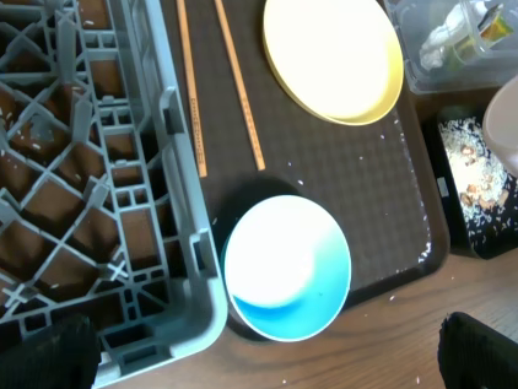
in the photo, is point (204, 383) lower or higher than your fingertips lower
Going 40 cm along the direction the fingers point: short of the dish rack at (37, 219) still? nope
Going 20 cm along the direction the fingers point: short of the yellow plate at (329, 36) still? yep
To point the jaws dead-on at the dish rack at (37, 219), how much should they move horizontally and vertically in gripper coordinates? left by 17 cm, down by 7 cm
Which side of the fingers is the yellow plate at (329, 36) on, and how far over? right by 7 cm
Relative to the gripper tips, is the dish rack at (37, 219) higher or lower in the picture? higher
